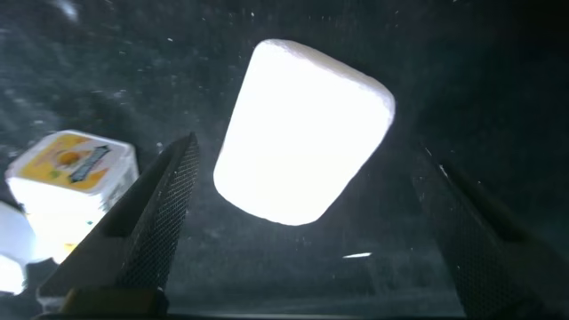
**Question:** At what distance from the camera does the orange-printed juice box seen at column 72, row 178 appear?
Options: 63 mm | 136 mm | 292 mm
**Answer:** 136 mm

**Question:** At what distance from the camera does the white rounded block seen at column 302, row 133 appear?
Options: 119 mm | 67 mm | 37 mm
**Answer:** 119 mm

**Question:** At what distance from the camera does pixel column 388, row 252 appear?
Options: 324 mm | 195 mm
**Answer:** 195 mm

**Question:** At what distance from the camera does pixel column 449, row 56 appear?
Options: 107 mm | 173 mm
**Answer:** 107 mm

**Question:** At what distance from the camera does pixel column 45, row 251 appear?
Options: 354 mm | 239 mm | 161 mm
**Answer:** 239 mm

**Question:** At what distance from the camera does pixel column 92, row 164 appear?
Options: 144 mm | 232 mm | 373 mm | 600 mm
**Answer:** 144 mm

